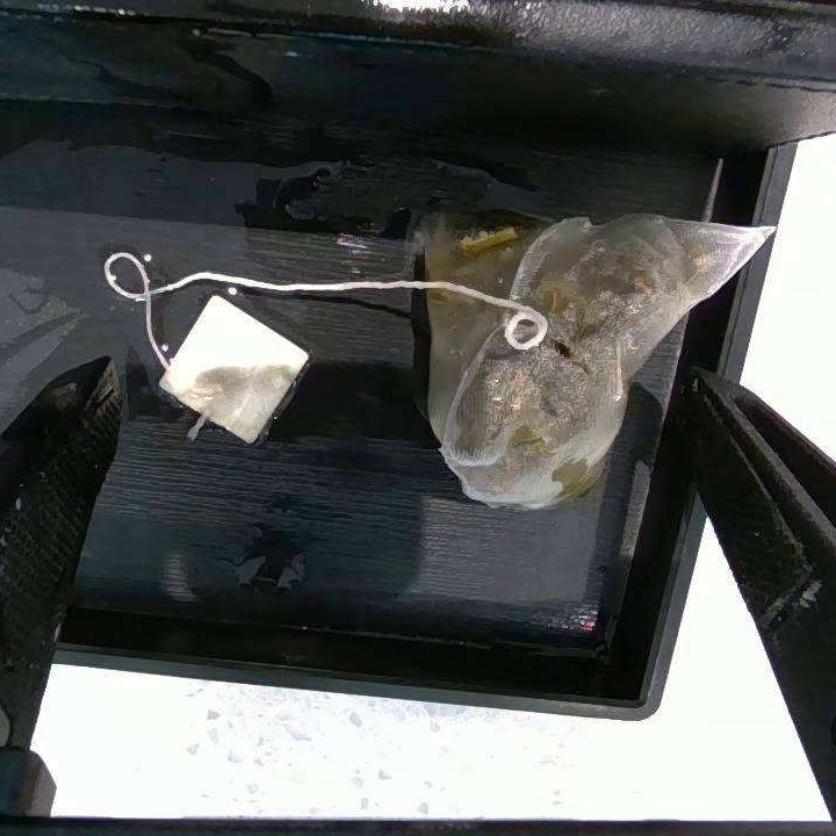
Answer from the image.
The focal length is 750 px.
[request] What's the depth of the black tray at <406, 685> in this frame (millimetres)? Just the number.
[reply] 154
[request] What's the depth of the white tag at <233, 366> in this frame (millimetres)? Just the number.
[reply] 144
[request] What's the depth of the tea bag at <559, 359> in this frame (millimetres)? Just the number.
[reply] 119
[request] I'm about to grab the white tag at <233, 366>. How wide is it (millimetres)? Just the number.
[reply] 22
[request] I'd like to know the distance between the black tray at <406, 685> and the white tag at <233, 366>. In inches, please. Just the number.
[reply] 2.9
